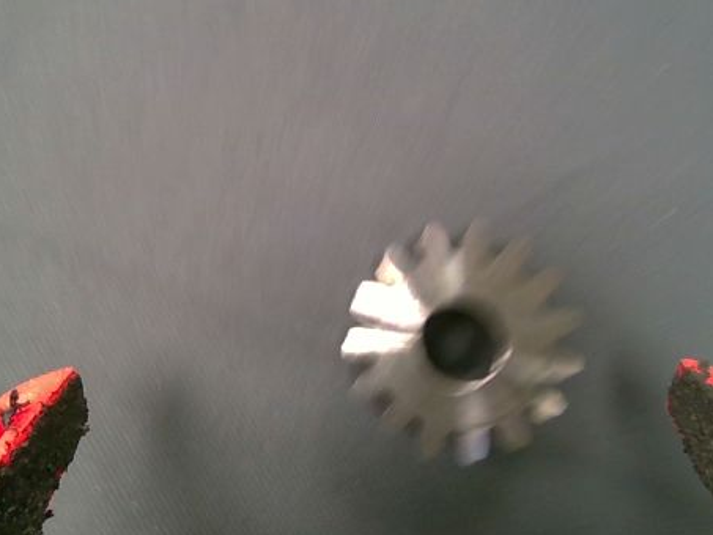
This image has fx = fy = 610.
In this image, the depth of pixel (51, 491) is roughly 3.3in.
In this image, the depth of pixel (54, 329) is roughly 5.3in.
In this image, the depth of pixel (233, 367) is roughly 5.4in.
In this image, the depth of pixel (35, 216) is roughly 5.4in.
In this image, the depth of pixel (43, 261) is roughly 5.4in.
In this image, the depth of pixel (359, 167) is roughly 5.1in.
